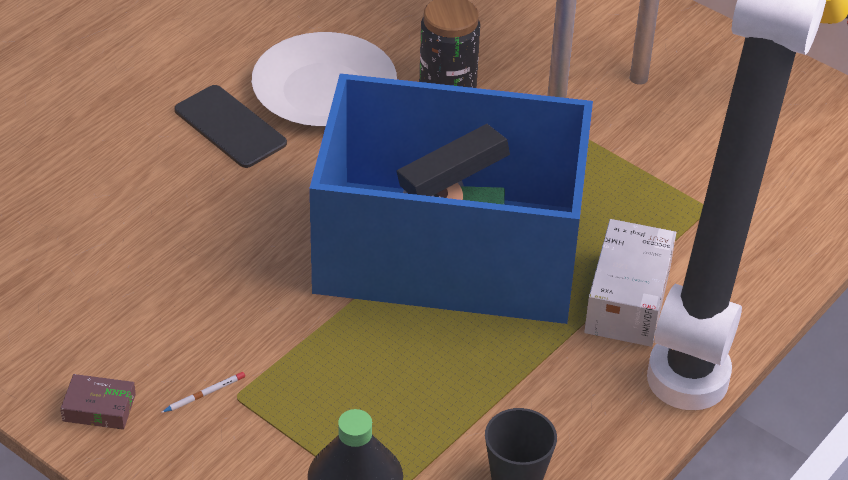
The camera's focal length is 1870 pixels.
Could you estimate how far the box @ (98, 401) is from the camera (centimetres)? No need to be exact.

The camera is 204 centimetres from the box @ (98, 401).

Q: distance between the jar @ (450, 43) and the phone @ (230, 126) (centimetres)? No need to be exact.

Best guess: 30 centimetres.

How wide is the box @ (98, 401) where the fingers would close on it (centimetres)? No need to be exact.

Maybe 7 centimetres.

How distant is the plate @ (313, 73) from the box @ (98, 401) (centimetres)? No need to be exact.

Somewhere around 62 centimetres.

